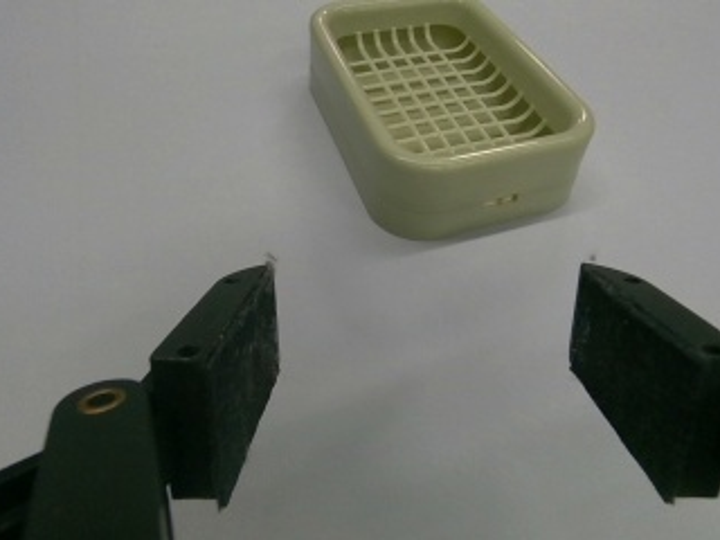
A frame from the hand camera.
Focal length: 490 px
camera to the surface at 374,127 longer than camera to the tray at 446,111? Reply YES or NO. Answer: NO
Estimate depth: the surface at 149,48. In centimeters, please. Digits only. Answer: 25.9
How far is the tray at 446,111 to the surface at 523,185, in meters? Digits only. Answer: 0.049
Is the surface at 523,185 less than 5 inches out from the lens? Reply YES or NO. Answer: NO
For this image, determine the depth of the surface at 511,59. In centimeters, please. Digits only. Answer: 20.6
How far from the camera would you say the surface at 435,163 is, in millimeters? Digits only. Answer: 161
